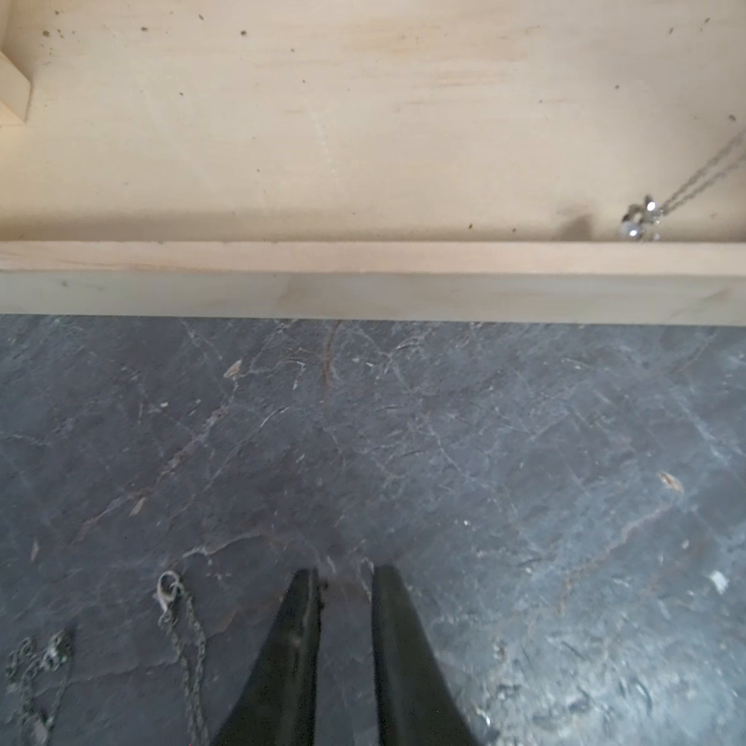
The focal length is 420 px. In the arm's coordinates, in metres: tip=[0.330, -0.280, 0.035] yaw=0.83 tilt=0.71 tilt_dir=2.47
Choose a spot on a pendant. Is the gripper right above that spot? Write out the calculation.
Pendant: at (641, 219)
Where the gripper would land: (341, 573)
Gap right in the picture ~ 0.094 m
Gap up in the picture ~ 0.097 m
Picture right, in the arm's axes = (cos(yaw), sin(yaw)) = (cos(0.83), sin(0.83)) = (0.675, 0.738)
Picture up, in the arm's axes = (-sin(yaw), cos(yaw)) = (-0.738, 0.675)
Move = gap right * picture right + gap up * picture up = 0.094 * (0.675, 0.738) + 0.097 * (-0.738, 0.675) = (-0.008, 0.135) m
Target = tip + move = (0.330, -0.280) + (-0.008, 0.135) = (0.322, -0.145) m
Distance to move = sqrt((-0.008)**2 + 0.135**2) = 0.135 m
Lined up (within 0.02 m)? 0.135 >= 0.02, so no
